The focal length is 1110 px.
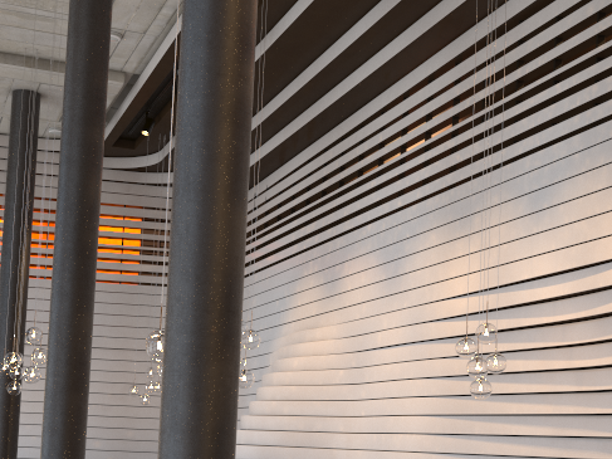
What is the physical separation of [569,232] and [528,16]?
88.8 inches

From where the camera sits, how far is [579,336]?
8.66 meters

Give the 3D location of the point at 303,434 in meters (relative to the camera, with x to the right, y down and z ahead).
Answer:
(-0.03, 2.33, 12.47)

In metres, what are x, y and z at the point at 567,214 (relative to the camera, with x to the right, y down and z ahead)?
(2.02, -0.11, 8.62)

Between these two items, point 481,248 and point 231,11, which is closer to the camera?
point 231,11

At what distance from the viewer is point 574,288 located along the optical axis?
849cm

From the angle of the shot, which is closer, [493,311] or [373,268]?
[493,311]

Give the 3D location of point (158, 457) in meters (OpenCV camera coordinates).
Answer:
(-0.70, 1.09, 5.22)

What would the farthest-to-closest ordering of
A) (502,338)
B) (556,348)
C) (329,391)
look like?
(329,391)
(502,338)
(556,348)

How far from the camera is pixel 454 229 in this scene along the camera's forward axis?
10.4 metres

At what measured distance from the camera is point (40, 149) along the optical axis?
17783 mm

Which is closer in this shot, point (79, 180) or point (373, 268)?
point (79, 180)

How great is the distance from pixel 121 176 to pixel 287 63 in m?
5.97

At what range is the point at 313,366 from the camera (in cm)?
1289

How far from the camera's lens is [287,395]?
12953mm

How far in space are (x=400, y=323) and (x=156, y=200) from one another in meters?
6.22

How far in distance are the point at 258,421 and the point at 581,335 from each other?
17.5ft

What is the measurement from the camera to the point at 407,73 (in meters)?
11.9

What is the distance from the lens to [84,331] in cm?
943

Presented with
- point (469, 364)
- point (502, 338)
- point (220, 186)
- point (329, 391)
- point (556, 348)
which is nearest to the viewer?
point (220, 186)

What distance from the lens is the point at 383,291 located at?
11726 mm

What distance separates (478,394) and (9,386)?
6920 mm

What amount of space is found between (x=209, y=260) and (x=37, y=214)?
513 inches
